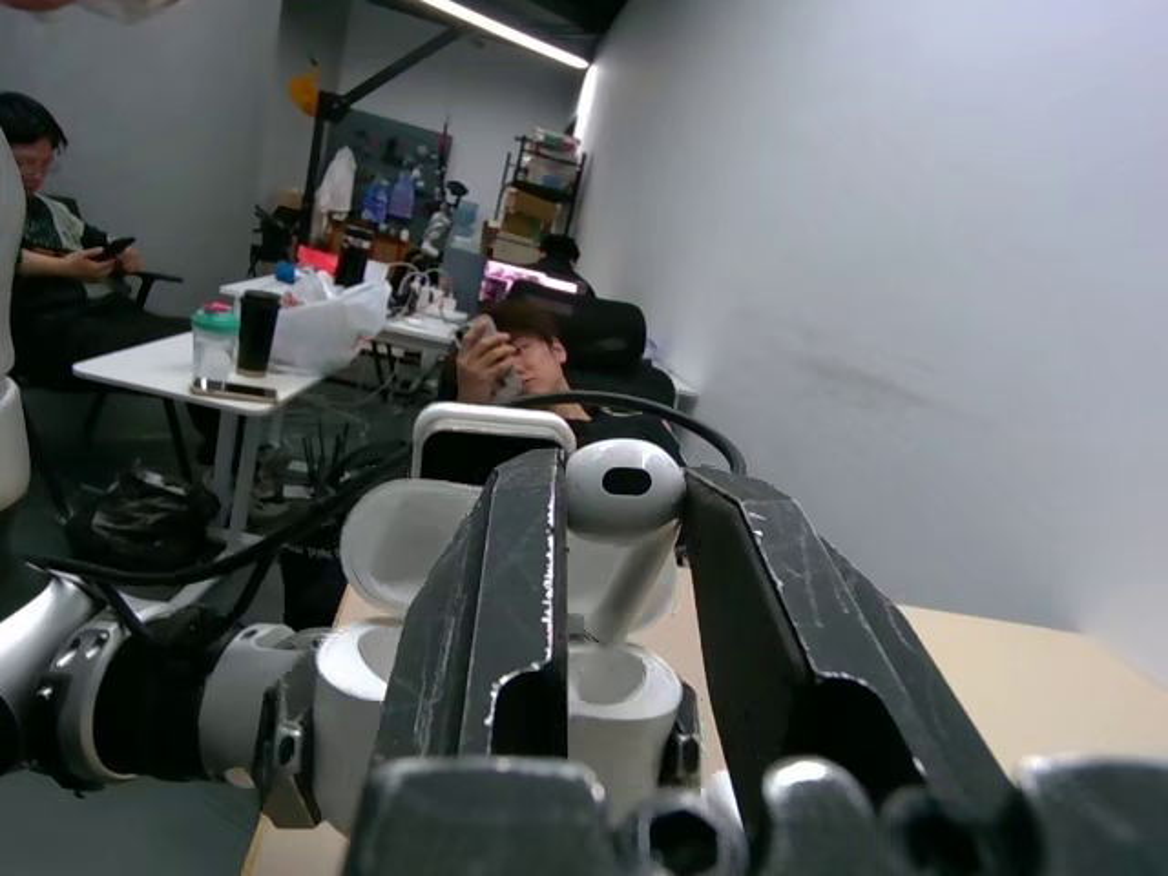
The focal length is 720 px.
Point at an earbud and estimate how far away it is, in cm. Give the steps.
Location: (626, 484)
Opposite edges: (625, 438), (625, 542)
Apparent size = 542 - 438 = 104 px
Real size ≈ 1.5 cm
Distance = focal length * real size / apparent size = 720 * 1.5 / 104 = 10.4 cm
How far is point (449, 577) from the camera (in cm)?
6.8
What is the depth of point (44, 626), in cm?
25.7
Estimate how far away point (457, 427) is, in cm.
18.2
